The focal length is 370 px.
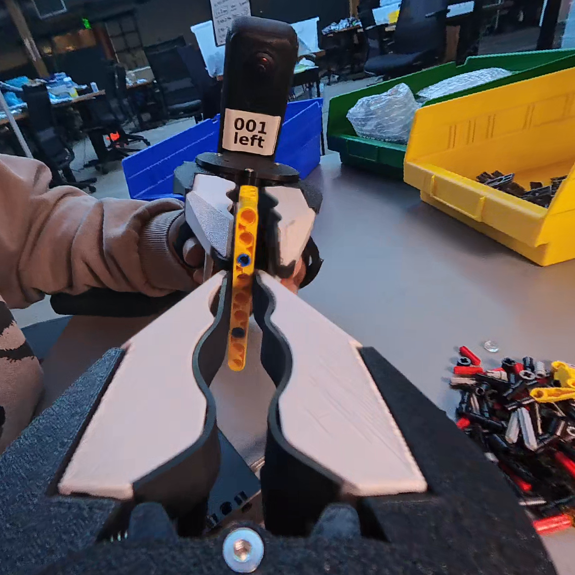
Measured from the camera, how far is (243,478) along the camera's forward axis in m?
0.174

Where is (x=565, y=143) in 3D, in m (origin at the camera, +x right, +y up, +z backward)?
(0.327, 0.169, -0.499)

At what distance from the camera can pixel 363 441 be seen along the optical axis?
0.072m

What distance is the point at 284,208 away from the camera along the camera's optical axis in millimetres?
202

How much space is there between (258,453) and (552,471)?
144mm

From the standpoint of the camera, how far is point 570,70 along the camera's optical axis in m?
0.471

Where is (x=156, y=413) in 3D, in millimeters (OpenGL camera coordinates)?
(-28, -26, -73)

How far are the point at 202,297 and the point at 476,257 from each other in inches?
12.44

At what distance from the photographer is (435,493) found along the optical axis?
0.210ft

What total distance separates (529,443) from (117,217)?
0.358 metres

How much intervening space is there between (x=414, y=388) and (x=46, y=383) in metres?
0.317

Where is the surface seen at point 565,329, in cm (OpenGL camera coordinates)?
(18.3, -3.1, -26.9)

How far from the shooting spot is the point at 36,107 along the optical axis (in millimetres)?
2978

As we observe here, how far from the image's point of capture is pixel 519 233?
32.1 centimetres

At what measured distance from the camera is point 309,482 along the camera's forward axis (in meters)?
0.068

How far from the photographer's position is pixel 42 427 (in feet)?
0.220
